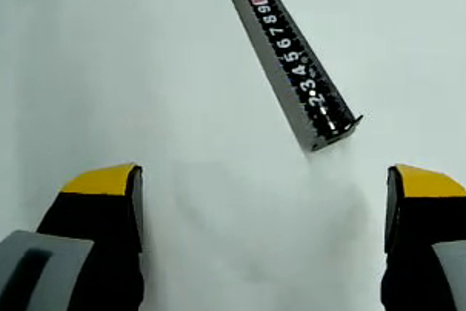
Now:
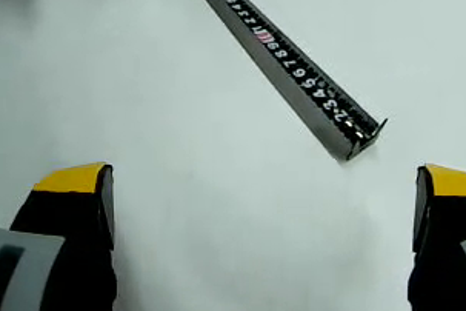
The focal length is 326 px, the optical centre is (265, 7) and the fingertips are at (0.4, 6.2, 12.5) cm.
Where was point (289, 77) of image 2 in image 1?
[271, 47]
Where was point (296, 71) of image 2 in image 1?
[280, 41]
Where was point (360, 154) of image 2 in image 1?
[330, 146]
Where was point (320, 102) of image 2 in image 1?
[297, 81]
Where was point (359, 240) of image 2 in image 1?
[327, 235]
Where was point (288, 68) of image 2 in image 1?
[273, 36]
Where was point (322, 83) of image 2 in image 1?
[305, 59]
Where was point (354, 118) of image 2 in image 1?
[330, 105]
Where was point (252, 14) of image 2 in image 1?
out of view
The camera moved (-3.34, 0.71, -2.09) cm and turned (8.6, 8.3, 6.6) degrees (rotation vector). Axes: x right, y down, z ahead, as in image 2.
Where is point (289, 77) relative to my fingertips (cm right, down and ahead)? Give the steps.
Same point in image 1: (271, 47)
Lens distortion: small
Corrected for the turn = (271, 47) rotated by (-8.6, -8.3, -6.6) degrees = (231, 100)
Shift in x = 231 - 289 = -58 px
Pixels from centre = 231 - 265 = -34 px
Depth = (focal length · move right - pixels from centre · move ahead) / shift = (326 · (-3.34) - (-34) · (-2.09)) / (-58) = (-1088.84 - 71.06) / (-58) = -1159.9 / (-58) = 20.0 cm
Right of the camera = (x - centre x) · depth / focal length = (289 - 265) · 20.0 / 326 = 1.5 cm
Down from the camera = (y - centre y) · depth / focal length = (77 - 7) · 20.0 / 326 = 4.3 cm
Offset = (right, down, depth) - fingertips = (1.5, 4.3, 20.0) - (0.4, 6.2, 12.5) = (1.1, -1.9, 7.5) cm
Would closing now pinch that exact spot? no
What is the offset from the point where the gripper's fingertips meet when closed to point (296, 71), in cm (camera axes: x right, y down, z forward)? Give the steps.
Same point in image 1: (280, 41)
Lens distortion: small
Corrected for the turn = (280, 41) rotated by (-8.6, -8.3, -6.6) degrees = (239, 93)
Shift in x = 239 - 296 = -57 px
Pixels from centre = 239 - 265 = -26 px
Depth = (focal length · move right - pixels from centre · move ahead) / shift = (326 · (-3.34) - (-26) · (-2.09)) / (-57) = (-1088.84 - 54.34) / (-57) = -1143.18 / (-57) = 20.1 cm
Right of the camera = (x - centre x) · depth / focal length = (296 - 265) · 20.1 / 326 = 1.9 cm
Down from the camera = (y - centre y) · depth / focal length = (71 - 7) · 20.1 / 326 = 3.9 cm
Offset = (right, down, depth) - fingertips = (1.9, 3.9, 20.1) - (0.4, 6.2, 12.5) = (1.5, -2.3, 7.6) cm
Would closing now pinch that exact spot? no
